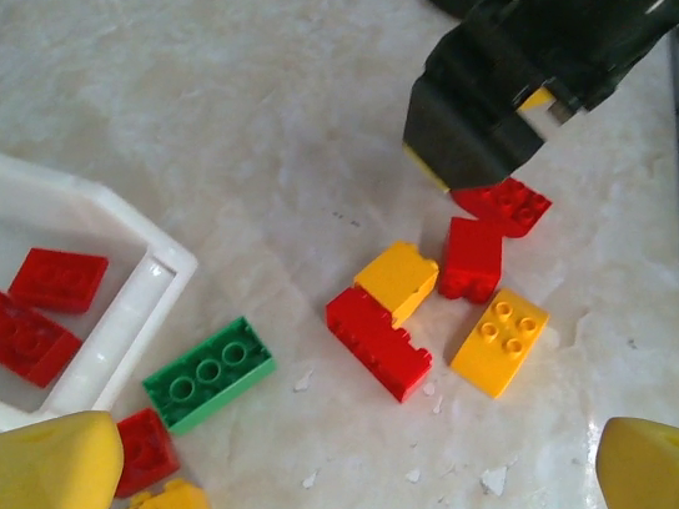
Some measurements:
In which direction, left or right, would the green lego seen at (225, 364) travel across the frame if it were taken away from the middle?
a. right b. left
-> b.
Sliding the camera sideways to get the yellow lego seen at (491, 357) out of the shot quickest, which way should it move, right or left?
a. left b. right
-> a.
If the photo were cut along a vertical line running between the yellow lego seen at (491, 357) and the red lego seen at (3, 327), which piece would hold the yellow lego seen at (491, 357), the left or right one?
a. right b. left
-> a.
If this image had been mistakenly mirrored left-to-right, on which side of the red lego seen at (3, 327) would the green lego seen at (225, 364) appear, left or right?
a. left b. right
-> a.
